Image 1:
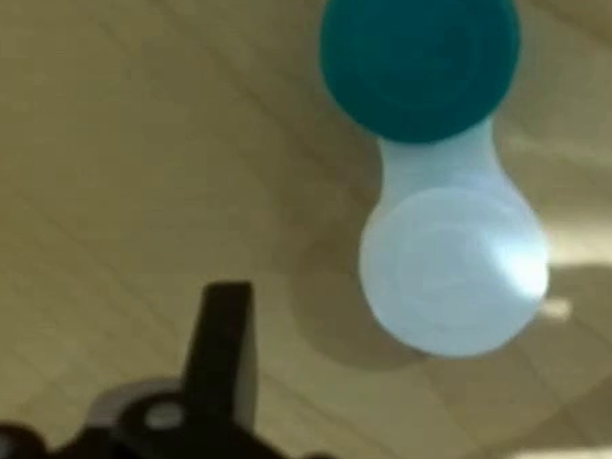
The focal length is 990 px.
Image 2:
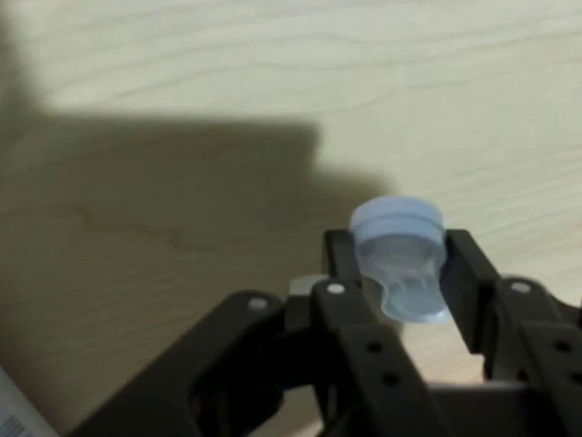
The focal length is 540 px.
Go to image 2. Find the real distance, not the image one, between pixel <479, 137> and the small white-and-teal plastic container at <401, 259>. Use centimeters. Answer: About 6.1 centimeters, straight-line.
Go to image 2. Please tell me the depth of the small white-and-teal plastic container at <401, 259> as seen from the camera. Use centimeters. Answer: Close to 15.5 centimeters.
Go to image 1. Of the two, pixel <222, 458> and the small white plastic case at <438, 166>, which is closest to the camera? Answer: Pixel <222, 458>.
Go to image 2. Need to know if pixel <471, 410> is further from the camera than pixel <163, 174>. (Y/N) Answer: N
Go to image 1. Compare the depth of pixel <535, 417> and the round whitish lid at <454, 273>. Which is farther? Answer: I'd go with pixel <535, 417>.
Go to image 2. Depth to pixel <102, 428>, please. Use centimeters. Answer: That's 8.5 centimeters.
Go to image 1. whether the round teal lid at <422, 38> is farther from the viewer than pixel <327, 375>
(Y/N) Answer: N
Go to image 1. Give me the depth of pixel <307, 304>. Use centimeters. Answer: Maybe 17.6 centimeters.
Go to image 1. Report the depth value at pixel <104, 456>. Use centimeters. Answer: I'd estimate 11.4 centimeters.
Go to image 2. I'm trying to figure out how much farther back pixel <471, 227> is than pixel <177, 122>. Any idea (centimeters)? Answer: I'd say 4.4 centimeters.
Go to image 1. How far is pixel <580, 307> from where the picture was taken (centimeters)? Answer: Approximately 17.0 centimeters.
